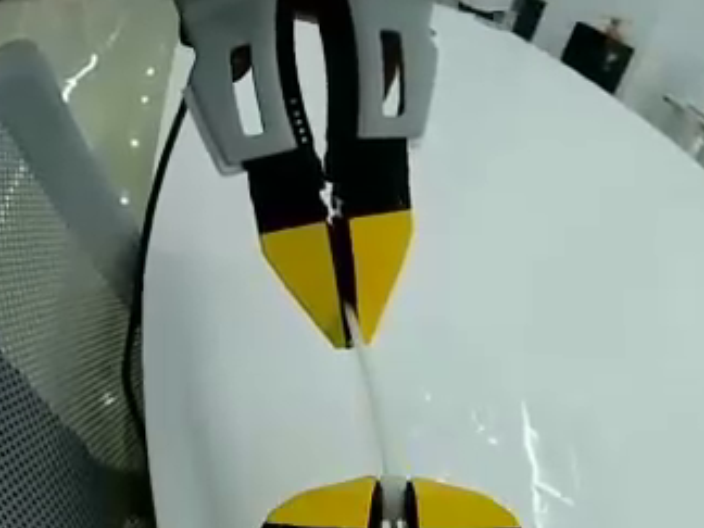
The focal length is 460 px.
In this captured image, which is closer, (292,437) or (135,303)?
(292,437)

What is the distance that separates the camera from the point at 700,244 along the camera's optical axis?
54.9 cm

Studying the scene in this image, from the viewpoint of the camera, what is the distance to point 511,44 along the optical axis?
52.44 inches

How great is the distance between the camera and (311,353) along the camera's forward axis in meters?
0.270

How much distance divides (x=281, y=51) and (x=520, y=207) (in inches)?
15.23

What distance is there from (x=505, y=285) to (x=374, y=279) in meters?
0.230

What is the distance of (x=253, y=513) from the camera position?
0.624 ft

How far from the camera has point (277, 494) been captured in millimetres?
201

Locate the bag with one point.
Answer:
(376, 403)

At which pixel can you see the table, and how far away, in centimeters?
(629, 353), 33.3 centimeters

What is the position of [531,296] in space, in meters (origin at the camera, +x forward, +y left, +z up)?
(0.359, -0.147, -0.028)

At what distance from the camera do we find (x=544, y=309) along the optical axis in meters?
0.351

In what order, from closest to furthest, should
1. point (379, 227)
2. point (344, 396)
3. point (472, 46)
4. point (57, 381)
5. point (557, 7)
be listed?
point (379, 227) < point (57, 381) < point (344, 396) < point (472, 46) < point (557, 7)

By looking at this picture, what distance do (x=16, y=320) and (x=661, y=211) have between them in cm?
76.8

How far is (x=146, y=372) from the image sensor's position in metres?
0.231

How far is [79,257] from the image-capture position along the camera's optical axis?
0.813 feet

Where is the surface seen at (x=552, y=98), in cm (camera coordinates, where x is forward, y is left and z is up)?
(90.1, -43.9, 36.7)

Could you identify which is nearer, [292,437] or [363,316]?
[363,316]

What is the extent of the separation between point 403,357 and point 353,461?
8.1 centimetres
